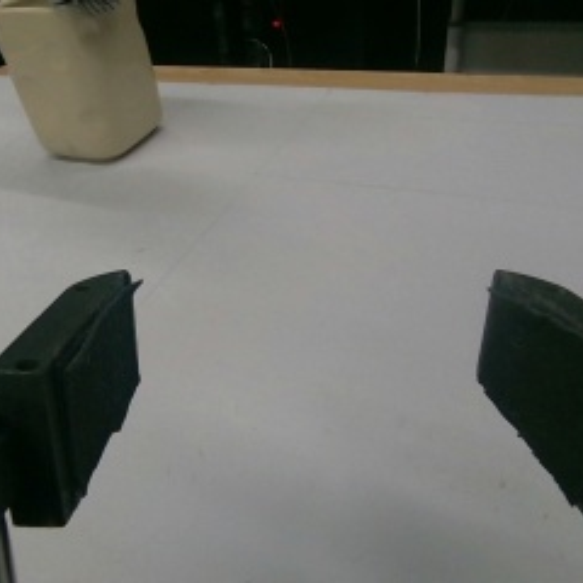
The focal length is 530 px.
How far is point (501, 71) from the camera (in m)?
1.54
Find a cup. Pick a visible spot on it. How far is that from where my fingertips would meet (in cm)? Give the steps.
Where the fingertips would meet: at (308, 322), depth ≈ 11.2 cm
Cup: at (81, 81), depth ≈ 34.7 cm
Ahead = object depth - fingertip depth = 34.7 - 11.2 = 23.5 cm
Right of the fingertips ≈ -13.1 cm
Down from the fingertips ≈ -14.5 cm
Straight-line distance = √(ahead² + right² + down²) = √(23.5² + (-13.1)² + (-14.5)²) = 30.6 cm
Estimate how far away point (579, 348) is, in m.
0.07
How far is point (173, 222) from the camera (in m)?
0.32
